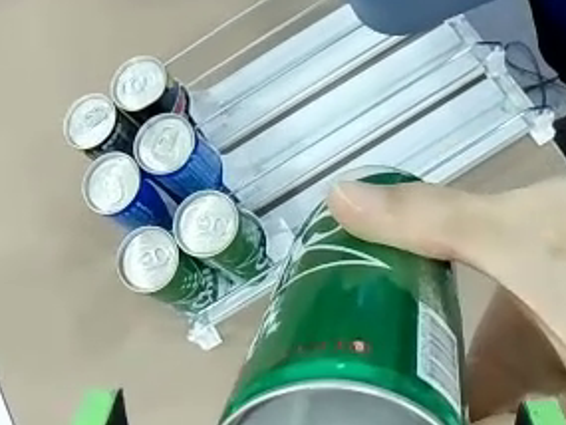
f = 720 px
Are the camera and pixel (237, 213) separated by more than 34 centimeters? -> yes
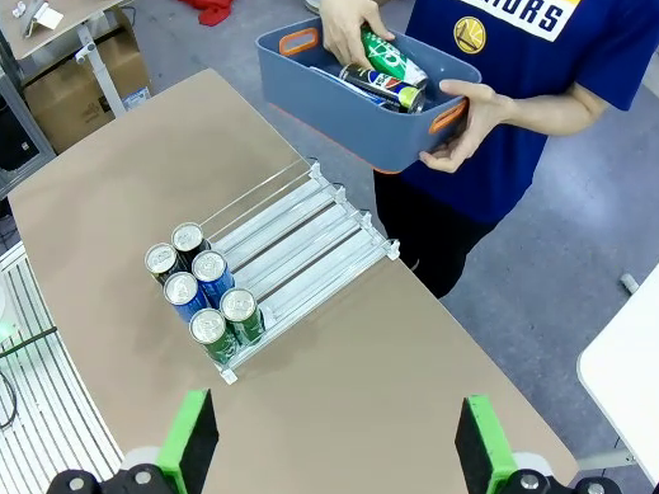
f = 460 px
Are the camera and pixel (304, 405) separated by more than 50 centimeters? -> yes
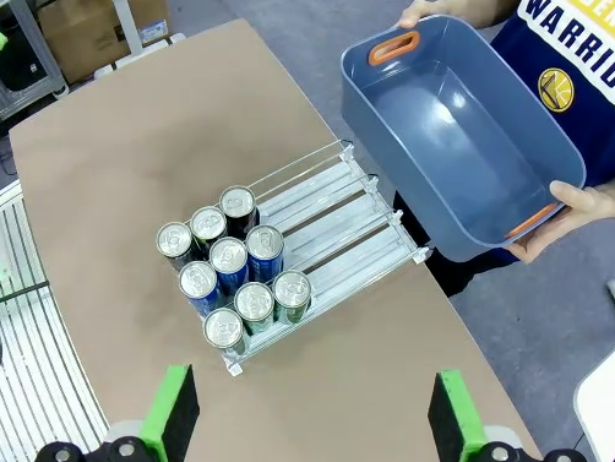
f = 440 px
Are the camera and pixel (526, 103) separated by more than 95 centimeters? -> no
